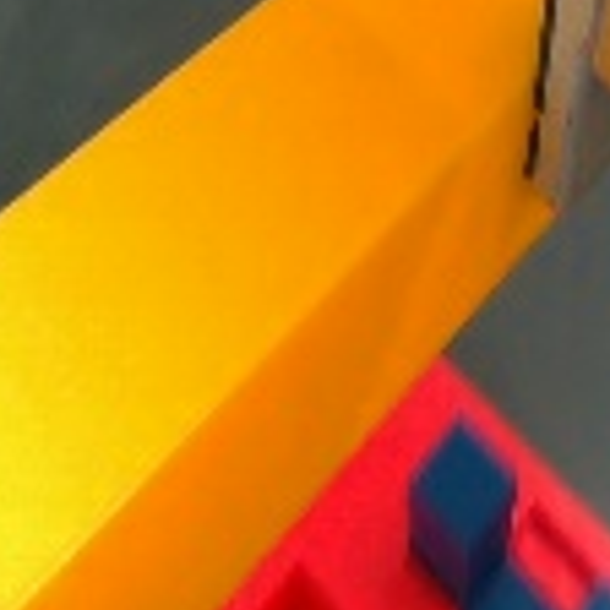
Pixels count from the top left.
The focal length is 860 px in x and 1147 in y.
How far away from the viewer does the spot at pixel (x=95, y=449) sit?
A. 11 cm B. 7 cm
A. 11 cm
What's the camera depth reading for the spot at pixel (x=117, y=209)?
A. 9 cm B. 13 cm
B. 13 cm
Need to know the nearer one: the spot at pixel (x=607, y=400) or the spot at pixel (x=226, y=95).
A. the spot at pixel (x=607, y=400) B. the spot at pixel (x=226, y=95)
B. the spot at pixel (x=226, y=95)
What's the z-distance of the spot at pixel (x=226, y=166) from the camera?
A. 62 cm B. 28 cm C. 6 cm D. 13 cm
D. 13 cm
Compute the norm of the vector from the spot at pixel (x=215, y=465) to the spot at pixel (x=226, y=95).
A. 12 cm B. 7 cm C. 3 cm D. 4 cm
D. 4 cm
Which has the larger depth value, the spot at pixel (x=514, y=362) or the spot at pixel (x=215, y=465)?
A. the spot at pixel (x=215, y=465) B. the spot at pixel (x=514, y=362)
B. the spot at pixel (x=514, y=362)
For the log: distance between the spot at pixel (x=95, y=449) and the spot at pixel (x=514, y=362)?
A. 38 cm B. 83 cm
A. 38 cm
